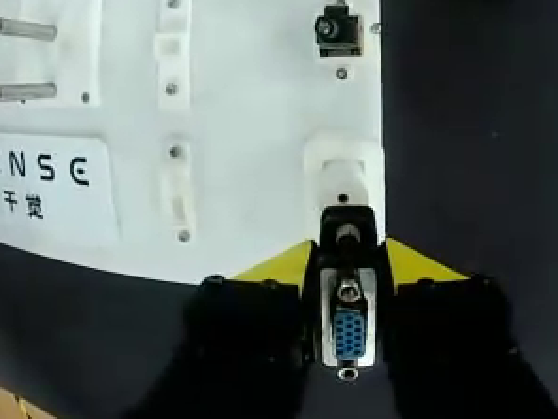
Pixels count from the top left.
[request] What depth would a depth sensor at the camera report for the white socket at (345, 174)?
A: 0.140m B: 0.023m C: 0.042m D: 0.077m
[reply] A
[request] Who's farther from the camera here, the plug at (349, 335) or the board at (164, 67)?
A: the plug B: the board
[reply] B
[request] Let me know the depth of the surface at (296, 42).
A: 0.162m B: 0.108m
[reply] A
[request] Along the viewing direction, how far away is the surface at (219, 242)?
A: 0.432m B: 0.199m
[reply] B
